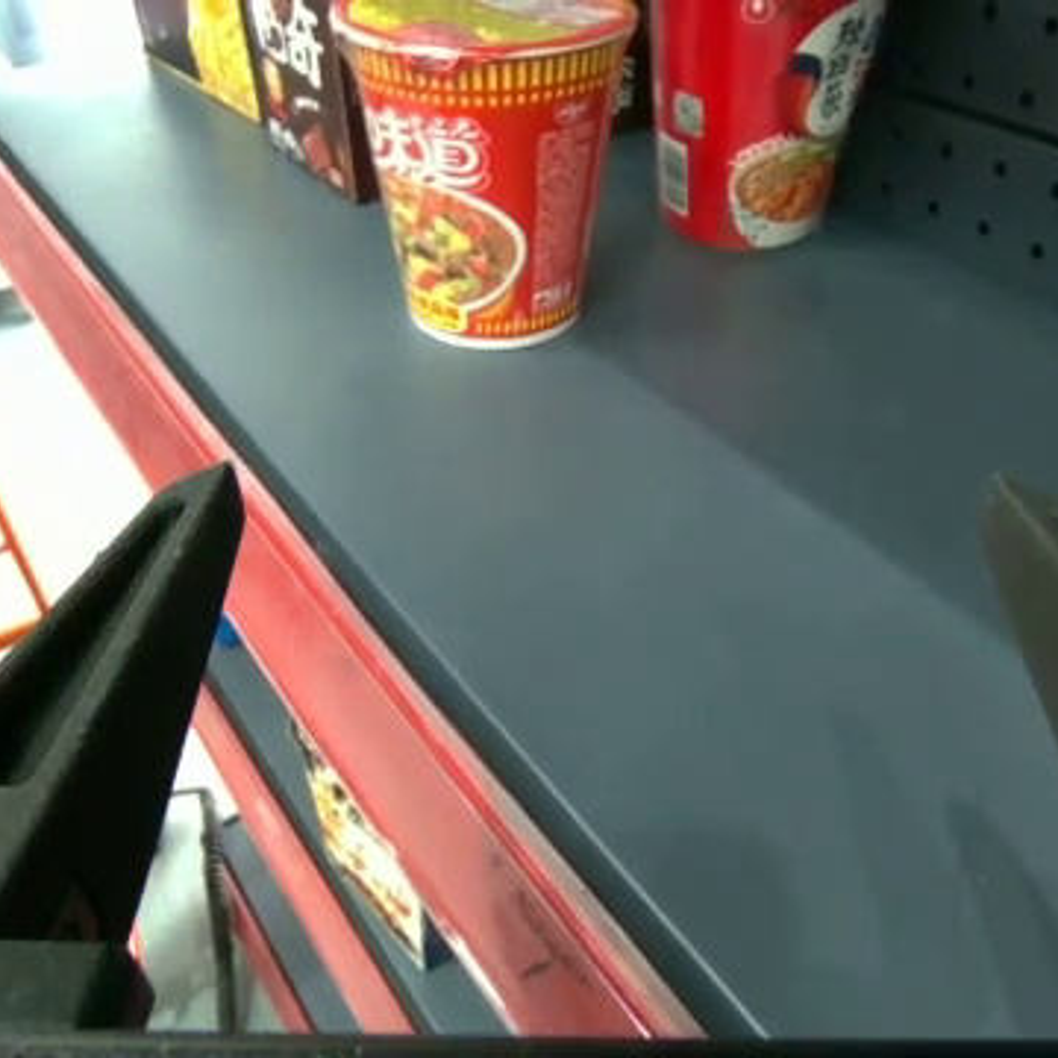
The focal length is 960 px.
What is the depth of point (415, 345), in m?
0.373
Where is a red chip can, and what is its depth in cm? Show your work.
Pixel: (759, 60)
Edge pixels: (656, 124), (844, 124)
Size in pixels = 844 - 656 = 188 px
Actual size ≈ 7.9 cm
Depth = focal length × actual size / size in pixels = 960 × 7.9 / 188 = 40.3 cm
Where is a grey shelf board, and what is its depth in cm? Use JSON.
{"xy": [633, 515], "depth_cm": 30.7}
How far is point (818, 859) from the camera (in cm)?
22.9
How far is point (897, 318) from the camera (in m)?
0.380
